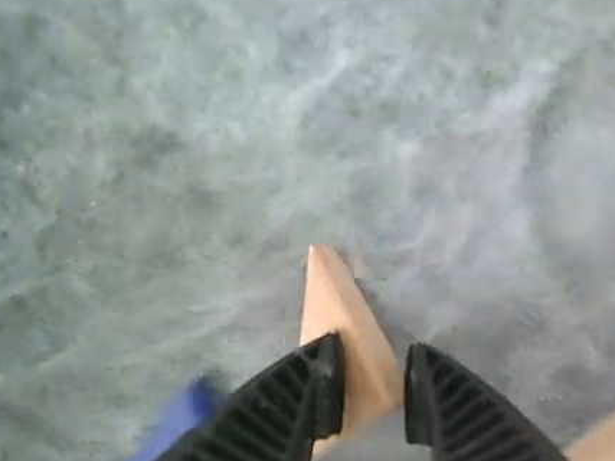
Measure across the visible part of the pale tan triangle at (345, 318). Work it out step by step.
Actual span ≈ 3.3 cm
Opposite edges: (338, 255), (359, 428)
Span in the image = √((359 - 338)² + (428 - 255)²) = 174 px
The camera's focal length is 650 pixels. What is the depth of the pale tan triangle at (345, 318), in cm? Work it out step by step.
Distance = focal length × actual span / span in the image = 650 × 3.3 / 174 = 12.3 cm
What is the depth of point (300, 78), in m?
0.123
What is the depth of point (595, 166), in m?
0.127
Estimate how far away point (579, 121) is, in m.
0.125
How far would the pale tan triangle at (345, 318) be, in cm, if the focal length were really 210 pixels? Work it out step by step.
Distance = focal length × actual span / span in the image = 210 × 3.3 / 174 = 4.0 cm
